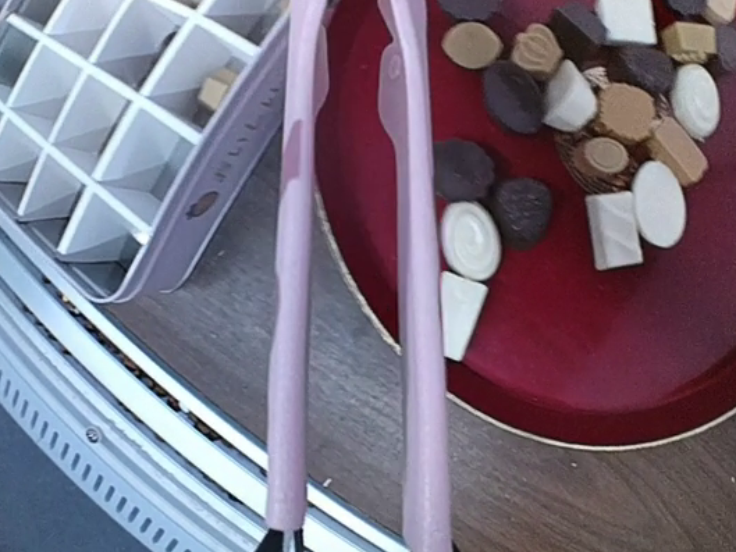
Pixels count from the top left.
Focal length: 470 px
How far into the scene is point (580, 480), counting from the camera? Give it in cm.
22.4 cm
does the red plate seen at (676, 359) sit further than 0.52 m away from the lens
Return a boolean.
False
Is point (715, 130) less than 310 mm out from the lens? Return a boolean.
True
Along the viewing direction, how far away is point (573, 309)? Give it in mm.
216 mm
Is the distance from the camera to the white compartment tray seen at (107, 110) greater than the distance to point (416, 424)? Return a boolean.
True
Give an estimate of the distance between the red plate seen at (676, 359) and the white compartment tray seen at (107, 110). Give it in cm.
33.4 cm
